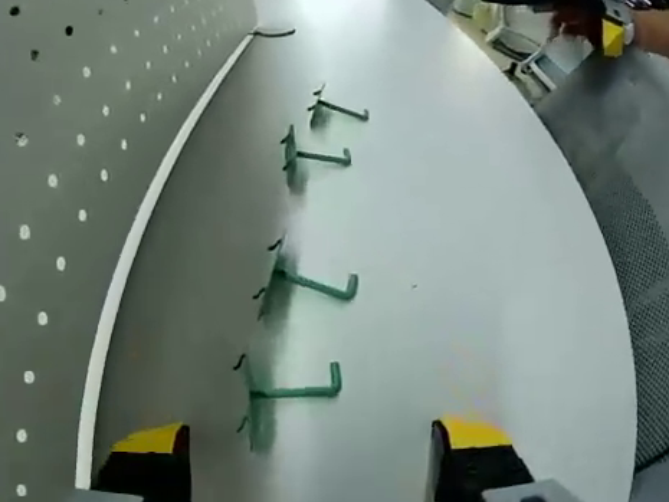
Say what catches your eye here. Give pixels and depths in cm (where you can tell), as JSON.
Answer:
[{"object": "pegboard", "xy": [3, 222]}, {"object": "tabletop", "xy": [463, 222], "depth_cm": 17.8}]

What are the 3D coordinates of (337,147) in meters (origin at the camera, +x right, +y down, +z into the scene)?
(0.003, -0.073, 0.205)

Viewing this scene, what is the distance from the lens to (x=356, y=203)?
0.585ft

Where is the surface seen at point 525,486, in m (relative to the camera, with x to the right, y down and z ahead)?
(0.053, 0.059, 0.050)

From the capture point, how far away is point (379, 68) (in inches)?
11.16

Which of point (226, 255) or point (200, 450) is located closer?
point (200, 450)

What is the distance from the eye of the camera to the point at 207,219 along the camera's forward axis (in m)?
0.167

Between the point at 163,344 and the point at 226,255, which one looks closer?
the point at 163,344

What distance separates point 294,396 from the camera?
0.121 m

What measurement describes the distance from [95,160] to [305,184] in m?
0.122

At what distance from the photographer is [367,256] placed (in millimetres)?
160

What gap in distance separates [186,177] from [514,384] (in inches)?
9.22

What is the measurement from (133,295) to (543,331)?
0.769 feet

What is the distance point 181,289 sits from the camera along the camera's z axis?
143 millimetres

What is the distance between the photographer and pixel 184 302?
139 mm

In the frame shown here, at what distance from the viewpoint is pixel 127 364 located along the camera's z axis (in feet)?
0.390

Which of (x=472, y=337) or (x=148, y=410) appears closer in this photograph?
(x=148, y=410)

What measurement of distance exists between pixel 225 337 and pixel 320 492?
0.084m
